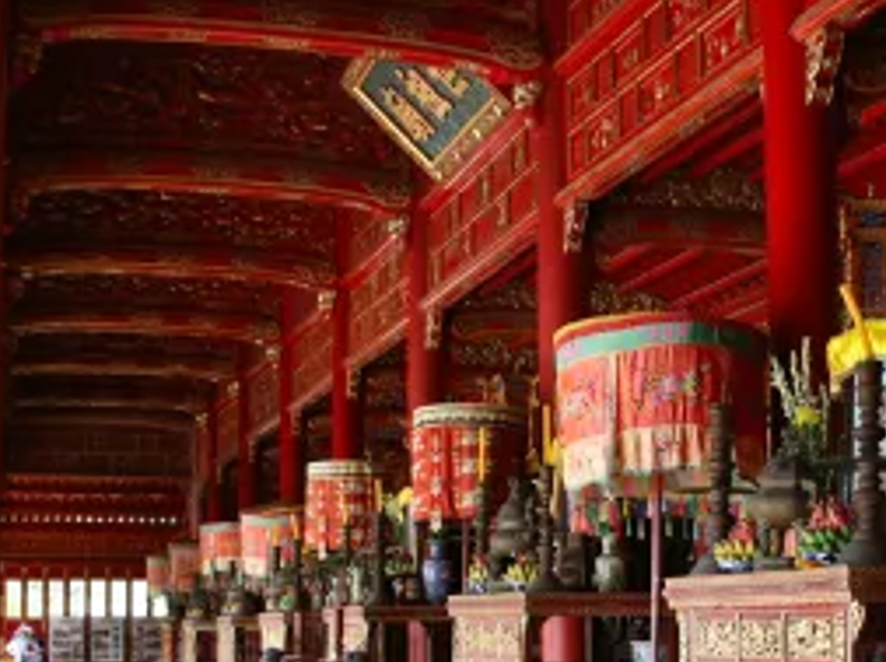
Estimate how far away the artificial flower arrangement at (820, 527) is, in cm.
518.8
